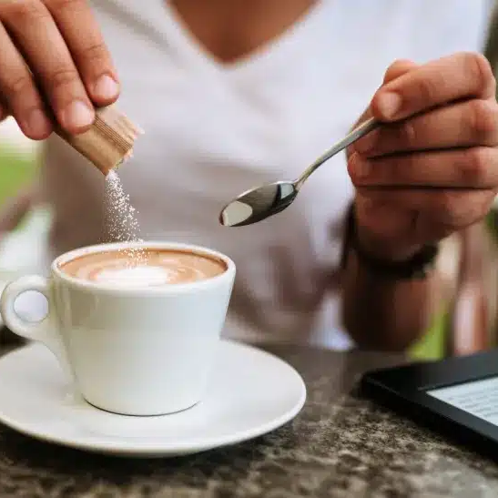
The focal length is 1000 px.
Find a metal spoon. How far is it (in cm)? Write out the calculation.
Location: (282, 190)
Opposite edges: (224, 225), (379, 123)
Size in pixels = sqrt((379 - 224)^2 + (225 - 123)^2) = 186 px
Real size ≈ 9.7 cm
Depth = focal length * real size / size in pixels = 1000 * 9.7 / 186 = 52.2 cm
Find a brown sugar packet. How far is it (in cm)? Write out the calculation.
Location: (106, 138)
Opposite edges: (73, 147), (142, 130)
Size in pixels = sqrt((142 - 73)^2 + (147 - 130)^2) = 71 px
Real size ≈ 3.4 cm
Depth = focal length * real size / size in pixels = 1000 * 3.4 / 71 = 47.9 cm
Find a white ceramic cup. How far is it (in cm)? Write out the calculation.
Location: (129, 333)
Opposite edges: (2, 315), (217, 346)
Size in pixels = sqrt((217 - 2)^2 + (346 - 315)^2) = 217 px
Real size ≈ 10.1 cm
Depth = focal length * real size / size in pixels = 1000 * 10.1 / 217 = 46.5 cm
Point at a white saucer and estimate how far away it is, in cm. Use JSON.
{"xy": [190, 431], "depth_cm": 44.4}
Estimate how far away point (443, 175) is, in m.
0.519
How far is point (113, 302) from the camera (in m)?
0.446
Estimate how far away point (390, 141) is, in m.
0.513
